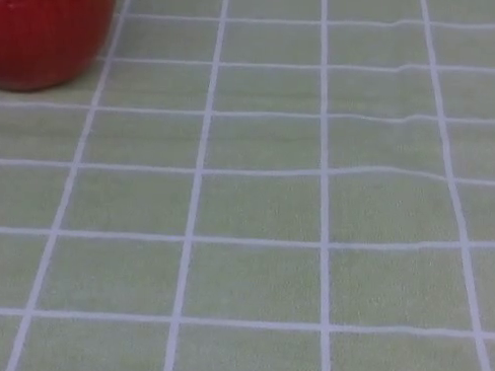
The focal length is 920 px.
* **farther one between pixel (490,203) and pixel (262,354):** pixel (490,203)
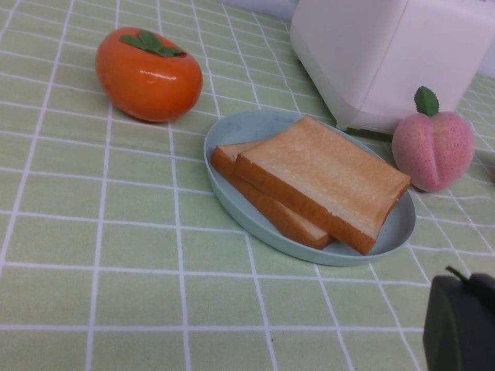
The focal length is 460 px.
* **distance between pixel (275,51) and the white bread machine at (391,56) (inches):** 9.8
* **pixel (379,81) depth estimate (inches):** 17.5
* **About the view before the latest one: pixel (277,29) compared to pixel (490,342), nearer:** pixel (490,342)
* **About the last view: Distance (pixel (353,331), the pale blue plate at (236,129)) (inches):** 8.1
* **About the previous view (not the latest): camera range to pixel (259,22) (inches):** 17.4
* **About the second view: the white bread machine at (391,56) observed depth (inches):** 17.0
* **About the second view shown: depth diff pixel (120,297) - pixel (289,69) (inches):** -14.2
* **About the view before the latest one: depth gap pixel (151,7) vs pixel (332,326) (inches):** 6.5
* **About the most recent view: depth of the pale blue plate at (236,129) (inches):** 16.4
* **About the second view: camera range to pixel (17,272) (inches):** 9.8
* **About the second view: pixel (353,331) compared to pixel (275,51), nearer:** pixel (353,331)
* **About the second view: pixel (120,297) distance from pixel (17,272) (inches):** 2.1
